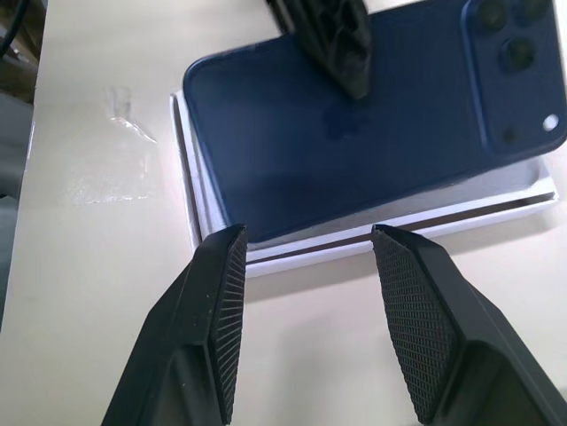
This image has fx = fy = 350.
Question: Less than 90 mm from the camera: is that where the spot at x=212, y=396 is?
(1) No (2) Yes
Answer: 2

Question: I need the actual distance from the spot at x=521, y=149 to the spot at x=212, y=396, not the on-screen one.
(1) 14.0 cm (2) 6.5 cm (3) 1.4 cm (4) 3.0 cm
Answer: 1

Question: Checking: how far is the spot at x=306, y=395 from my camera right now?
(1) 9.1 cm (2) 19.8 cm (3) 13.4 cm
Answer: 3

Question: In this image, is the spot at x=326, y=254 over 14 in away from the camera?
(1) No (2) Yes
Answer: 1

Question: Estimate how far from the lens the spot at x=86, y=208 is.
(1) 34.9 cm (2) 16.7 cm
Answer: 2

